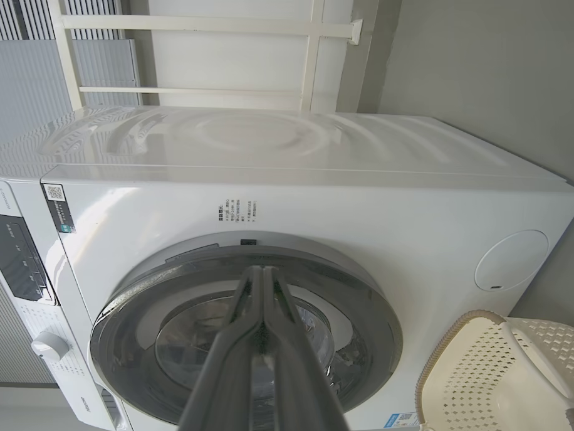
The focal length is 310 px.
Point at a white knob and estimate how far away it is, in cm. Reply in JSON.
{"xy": [48, 345], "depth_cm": 46.2}
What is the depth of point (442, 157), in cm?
43.7
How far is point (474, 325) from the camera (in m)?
0.415
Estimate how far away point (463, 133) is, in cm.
56.0
